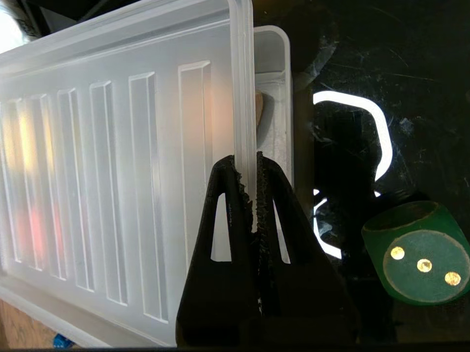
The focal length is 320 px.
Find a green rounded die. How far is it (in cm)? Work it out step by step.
Position in the image: (421, 254)
Opposite edges: (398, 206), (443, 302)
Size in pixels = √((443 - 398)² + (302 - 206)²) = 106 px
True size ≈ 5.9 cm
Depth = focal length × true size / size in pixels = 320 × 5.9 / 106 = 17.8 cm
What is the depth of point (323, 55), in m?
0.216
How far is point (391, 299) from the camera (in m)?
0.227
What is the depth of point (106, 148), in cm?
19.9
